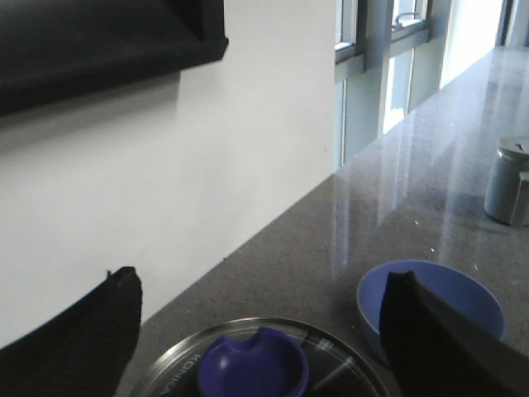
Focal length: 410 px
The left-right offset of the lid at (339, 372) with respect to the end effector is 2.2 inches to the right.
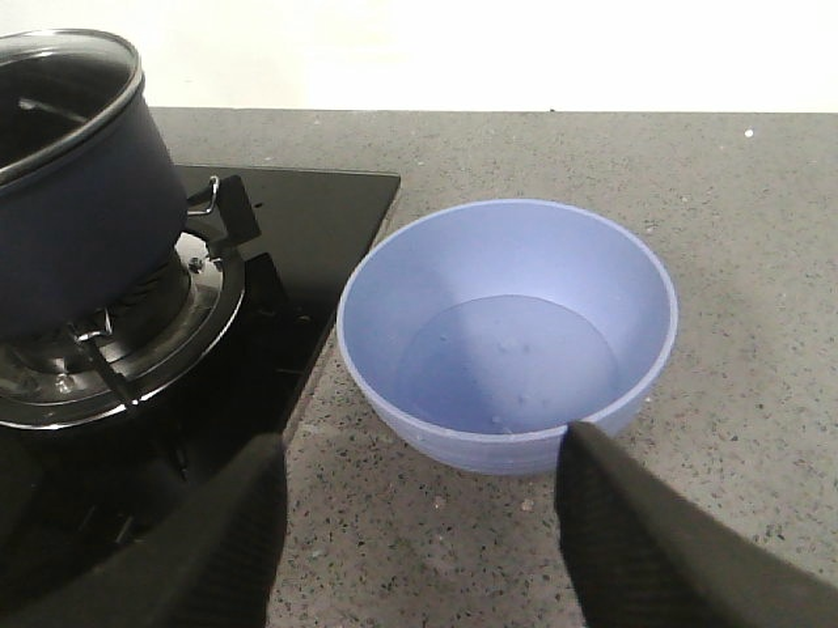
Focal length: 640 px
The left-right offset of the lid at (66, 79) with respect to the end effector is 7.5 inches to the left.
